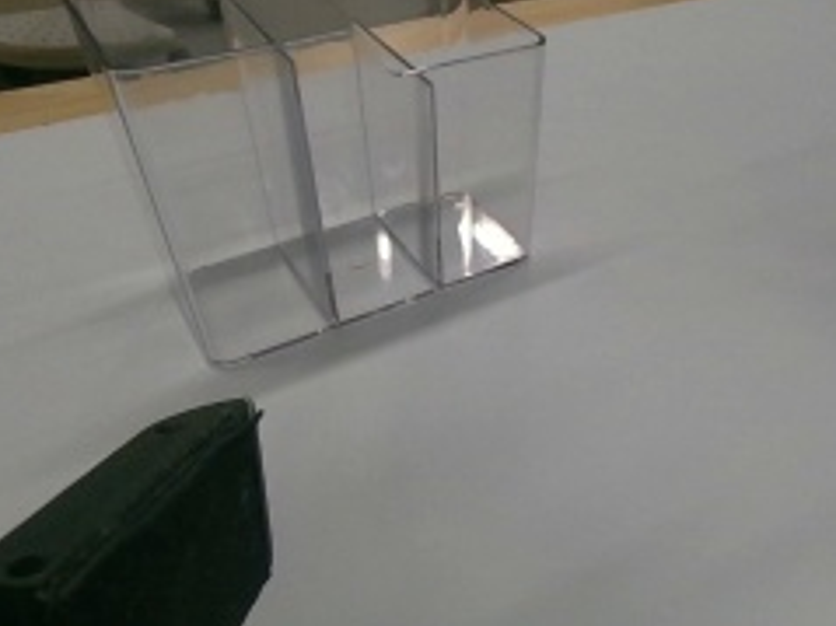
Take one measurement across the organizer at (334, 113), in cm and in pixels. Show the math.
True size: about 12.7 cm
Edges: (146, 181), (541, 38)
Size in pixels = sqrt((541 - 146)^2 + (181 - 38)^2) = 420 px
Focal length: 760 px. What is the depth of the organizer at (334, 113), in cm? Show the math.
Distance from the camera = focal length * true size / size in pixels = 760 * 12.7 / 420 = 23.0 cm
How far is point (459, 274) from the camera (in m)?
0.285
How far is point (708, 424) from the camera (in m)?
0.247
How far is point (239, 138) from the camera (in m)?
0.206
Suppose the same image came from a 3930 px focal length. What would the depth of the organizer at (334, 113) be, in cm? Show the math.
Distance from the camera = focal length * true size / size in pixels = 3930 * 12.7 / 420 = 118.8 cm
